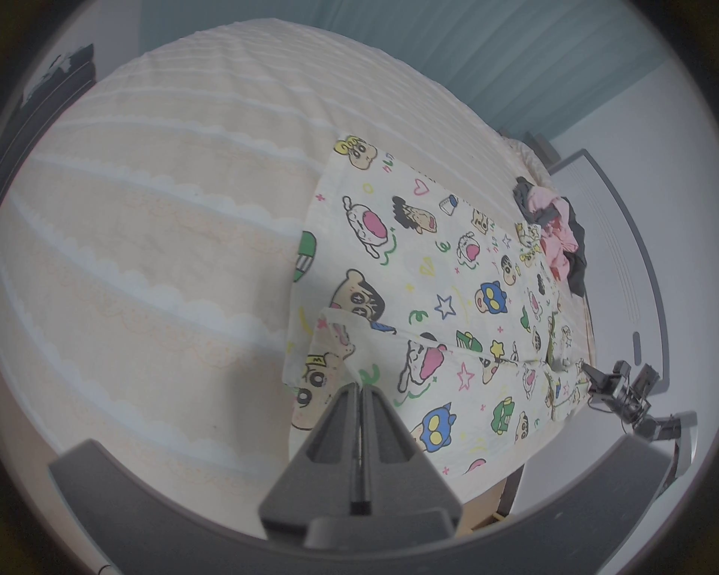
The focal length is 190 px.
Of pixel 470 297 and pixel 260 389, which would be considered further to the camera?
pixel 470 297

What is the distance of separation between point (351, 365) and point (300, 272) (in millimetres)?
66

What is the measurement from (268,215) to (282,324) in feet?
0.26

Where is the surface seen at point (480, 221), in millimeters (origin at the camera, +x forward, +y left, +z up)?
(259, -186, 101)

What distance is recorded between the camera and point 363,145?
19.0 cm

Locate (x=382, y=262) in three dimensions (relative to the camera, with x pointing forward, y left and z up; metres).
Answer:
(0.155, -0.020, 0.020)

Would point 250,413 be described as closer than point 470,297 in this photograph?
Yes

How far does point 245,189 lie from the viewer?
0.13 m

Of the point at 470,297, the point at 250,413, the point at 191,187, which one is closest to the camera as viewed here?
the point at 250,413

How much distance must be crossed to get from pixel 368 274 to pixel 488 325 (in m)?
0.16

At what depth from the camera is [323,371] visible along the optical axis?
102 mm

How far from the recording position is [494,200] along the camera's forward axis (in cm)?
32.8

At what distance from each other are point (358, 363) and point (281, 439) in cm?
6.5

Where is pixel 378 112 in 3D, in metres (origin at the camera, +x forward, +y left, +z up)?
(0.249, -0.032, 0.285)

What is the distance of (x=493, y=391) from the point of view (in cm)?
15.3

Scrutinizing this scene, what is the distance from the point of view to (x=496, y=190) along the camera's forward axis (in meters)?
0.36

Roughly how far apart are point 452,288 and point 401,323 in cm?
7.8

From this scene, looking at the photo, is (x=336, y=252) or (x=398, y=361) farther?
(x=336, y=252)

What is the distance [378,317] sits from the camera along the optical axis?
135 millimetres

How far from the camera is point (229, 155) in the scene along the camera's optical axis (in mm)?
128

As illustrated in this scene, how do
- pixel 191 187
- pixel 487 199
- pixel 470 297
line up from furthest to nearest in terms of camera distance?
pixel 487 199, pixel 470 297, pixel 191 187

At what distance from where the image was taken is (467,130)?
45.5 cm

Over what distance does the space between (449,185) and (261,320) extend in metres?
0.30
